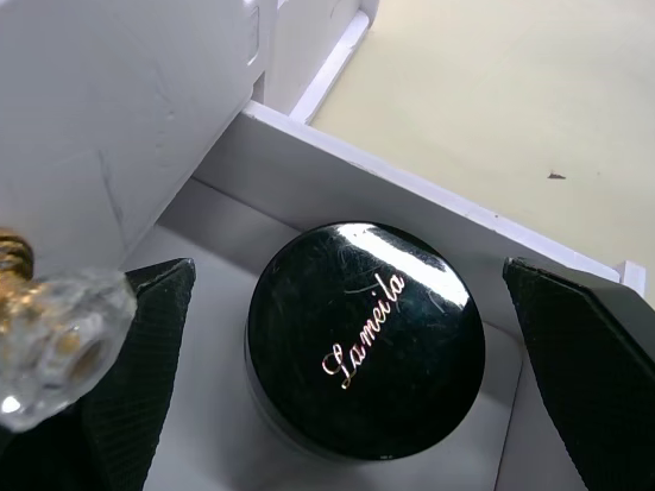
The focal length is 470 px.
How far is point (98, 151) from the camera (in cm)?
6.7
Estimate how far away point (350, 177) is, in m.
0.113
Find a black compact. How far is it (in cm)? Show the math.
Location: (364, 344)
Opposite edges: (246, 341), (484, 341)
Span in pixels = 484 - 246 = 238 px
Physical span ~ 4.6 cm
Distance from the camera = focal length * physical span / span in pixels = 470 * 4.6 / 238 = 9.1 cm
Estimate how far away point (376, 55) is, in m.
0.213
